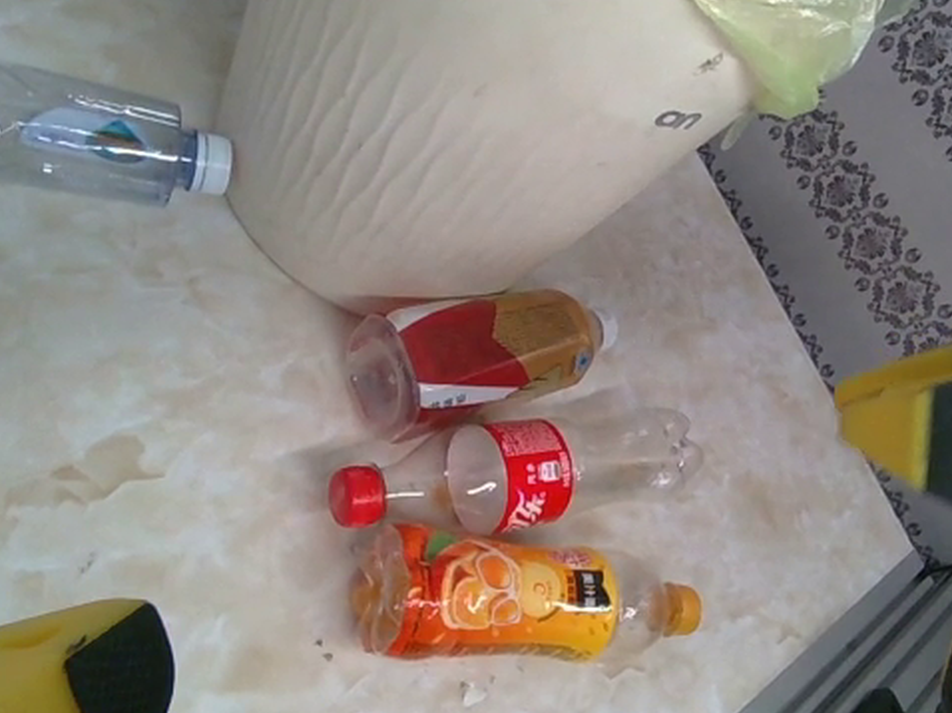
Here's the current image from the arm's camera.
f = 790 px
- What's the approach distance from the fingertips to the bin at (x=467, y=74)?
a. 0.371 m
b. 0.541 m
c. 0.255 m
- c
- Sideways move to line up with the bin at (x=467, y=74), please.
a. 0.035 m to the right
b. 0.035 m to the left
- b
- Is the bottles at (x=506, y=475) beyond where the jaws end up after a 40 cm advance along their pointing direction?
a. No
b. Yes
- a
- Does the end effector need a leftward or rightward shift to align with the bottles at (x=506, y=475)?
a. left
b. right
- a
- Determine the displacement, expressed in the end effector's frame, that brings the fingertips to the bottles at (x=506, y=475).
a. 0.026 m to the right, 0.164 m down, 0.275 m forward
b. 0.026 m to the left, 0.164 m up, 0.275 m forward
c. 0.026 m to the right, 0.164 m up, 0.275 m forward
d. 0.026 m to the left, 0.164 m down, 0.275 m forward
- d
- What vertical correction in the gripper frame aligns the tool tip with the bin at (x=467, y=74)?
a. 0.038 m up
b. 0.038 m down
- a
